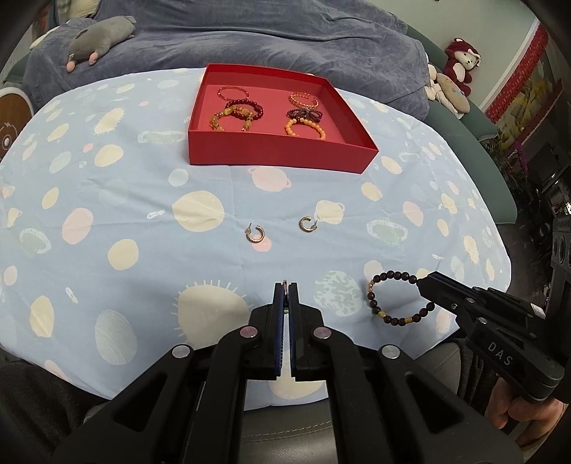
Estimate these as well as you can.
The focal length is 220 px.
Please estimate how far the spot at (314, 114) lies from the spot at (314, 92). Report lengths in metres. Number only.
0.102
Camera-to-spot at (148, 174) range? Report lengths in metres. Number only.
0.213
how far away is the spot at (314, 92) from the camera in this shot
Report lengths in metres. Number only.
0.400
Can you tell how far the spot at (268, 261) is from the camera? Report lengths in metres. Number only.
0.205
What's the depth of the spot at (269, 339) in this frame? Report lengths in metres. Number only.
0.078
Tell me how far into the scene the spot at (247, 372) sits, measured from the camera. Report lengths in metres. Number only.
0.065
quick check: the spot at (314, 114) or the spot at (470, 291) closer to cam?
spot at (470, 291)
